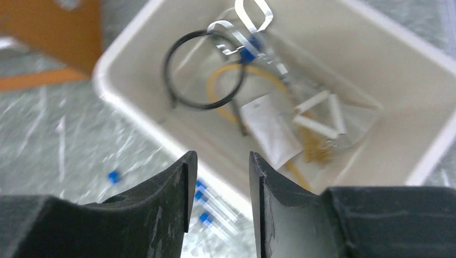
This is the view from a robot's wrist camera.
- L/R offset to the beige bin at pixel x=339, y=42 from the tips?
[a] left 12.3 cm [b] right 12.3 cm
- [b]
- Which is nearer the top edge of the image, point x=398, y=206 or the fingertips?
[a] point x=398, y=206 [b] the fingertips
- [b]
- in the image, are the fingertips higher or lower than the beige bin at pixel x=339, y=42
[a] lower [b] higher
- [a]
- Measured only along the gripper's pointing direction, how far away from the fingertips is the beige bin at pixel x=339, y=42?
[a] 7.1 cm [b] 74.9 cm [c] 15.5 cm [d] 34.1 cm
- [c]
